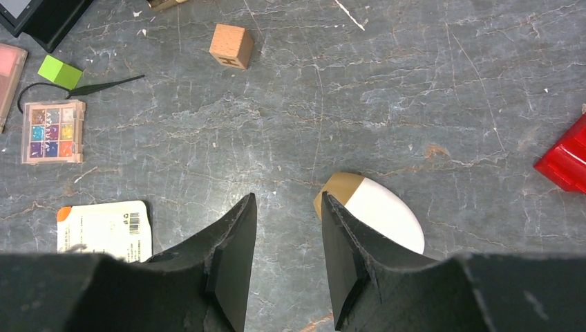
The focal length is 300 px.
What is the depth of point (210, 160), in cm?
30.6
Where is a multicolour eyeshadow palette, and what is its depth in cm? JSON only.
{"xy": [54, 117], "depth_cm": 33.2}
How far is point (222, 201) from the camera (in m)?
0.299
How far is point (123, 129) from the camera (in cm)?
32.7
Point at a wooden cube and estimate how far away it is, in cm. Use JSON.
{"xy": [231, 48], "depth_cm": 28.0}
